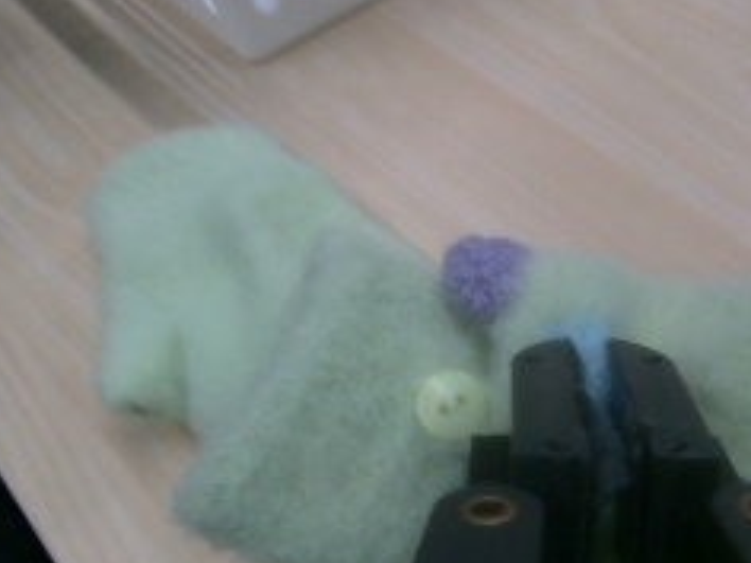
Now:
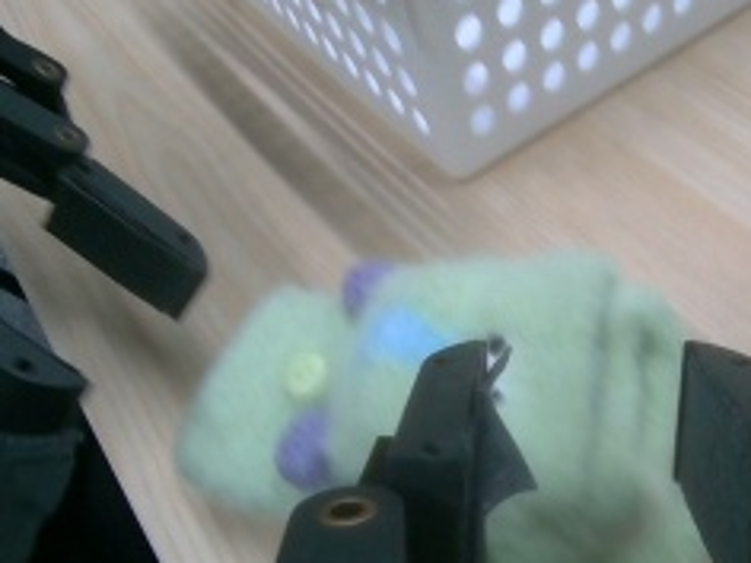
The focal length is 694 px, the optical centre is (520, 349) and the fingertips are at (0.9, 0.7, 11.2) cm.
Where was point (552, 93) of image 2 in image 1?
out of view
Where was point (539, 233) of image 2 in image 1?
[327, 106]
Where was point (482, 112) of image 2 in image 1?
out of view
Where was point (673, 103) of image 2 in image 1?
out of view
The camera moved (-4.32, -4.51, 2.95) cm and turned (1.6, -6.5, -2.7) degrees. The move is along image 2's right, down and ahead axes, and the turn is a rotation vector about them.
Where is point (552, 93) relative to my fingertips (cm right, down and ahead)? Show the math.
Match in image 1: out of view, so can't triangulate
Depth by eye ≈ 23.4 cm
Right of the camera = (x - centre x) · depth / focal length = (552 - 520) · 23.4 / 694 = 1.1 cm
Down from the camera = (y - centre y) · depth / focal length = (93 - 349) · 23.4 / 694 = -8.6 cm
From the fingertips = (right, down, depth) - fingertips = (1.1, -8.6, 23.4) - (0.9, 0.7, 11.2) = (0.2, -9.3, 12.2) cm
Between the fingers? no
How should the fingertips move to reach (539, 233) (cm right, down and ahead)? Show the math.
Match in image 1: (327, 106)
Lens distortion: small
With the camera's turn undone = (327, 106) rotated by (-1.6, 6.5, 2.7) degrees = (422, 126)
Shift in x = 422 - 539 = -117 px
Pixels from centre = 422 - 520 = -98 px
Depth = (focal length · move right - pixels from centre · move ahead) / shift = (694 · (-4.32) - (-98) · 2.95) / (-117) = (-2998.08 - (-289.1)) / (-117) = -2708.98 / (-117) = 23.2 cm
Right of the camera = (x - centre x) · depth / focal length = (539 - 520) · 23.2 / 694 = 0.6 cm
Down from the camera = (y - centre y) · depth / focal length = (233 - 349) · 23.2 / 694 = -3.9 cm
From the fingertips = (right, down, depth) - fingertips = (0.6, -3.9, 23.2) - (0.9, 0.7, 11.2) = (-0.3, -4.6, 12.0) cm
Between the fingers? no
